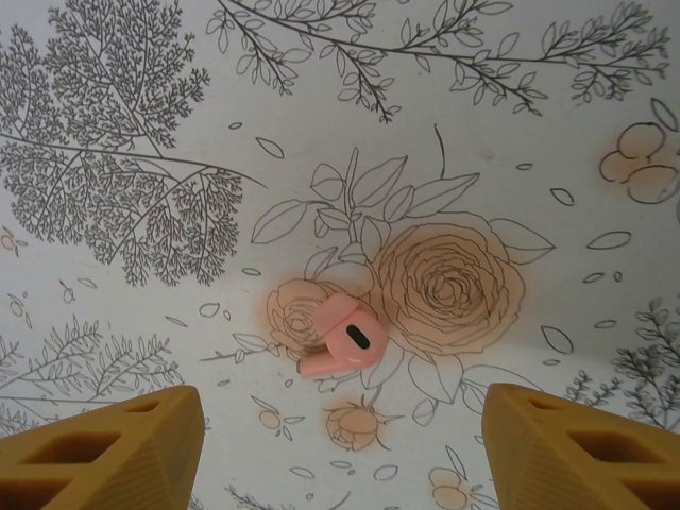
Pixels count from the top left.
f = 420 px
Q: How far is the spot at pixel (633, 309) away from the floral cloth @ (128, 158)?
A: roughly 14.2 centimetres
Q: So how much further back is the floral cloth @ (128, 158) than the spot at pixel (506, 146), then?
A: roughly 3.0 centimetres
Q: What's the depth to the spot at pixel (414, 16)?
A: roughly 9.1 centimetres
Q: What's the range from the camera to the spot at pixel (139, 380)?
A: roughly 15.6 centimetres
Q: Need to know how much deeper the spot at pixel (266, 346) is than the spot at pixel (633, 309).
A: roughly 3.5 centimetres
